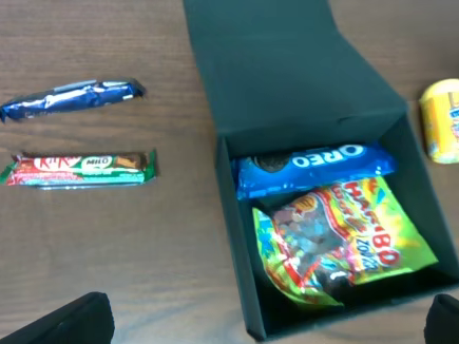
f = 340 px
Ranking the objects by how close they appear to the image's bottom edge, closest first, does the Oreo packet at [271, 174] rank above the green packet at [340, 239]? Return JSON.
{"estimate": "no"}
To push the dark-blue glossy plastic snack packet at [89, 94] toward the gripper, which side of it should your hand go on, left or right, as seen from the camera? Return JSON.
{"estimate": "left"}
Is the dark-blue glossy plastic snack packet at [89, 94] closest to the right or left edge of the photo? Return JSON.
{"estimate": "left"}
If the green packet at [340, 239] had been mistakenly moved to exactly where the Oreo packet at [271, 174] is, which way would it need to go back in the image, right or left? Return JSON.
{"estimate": "right"}
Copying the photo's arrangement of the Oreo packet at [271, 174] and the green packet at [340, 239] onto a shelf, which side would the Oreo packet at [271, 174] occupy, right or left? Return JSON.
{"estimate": "left"}
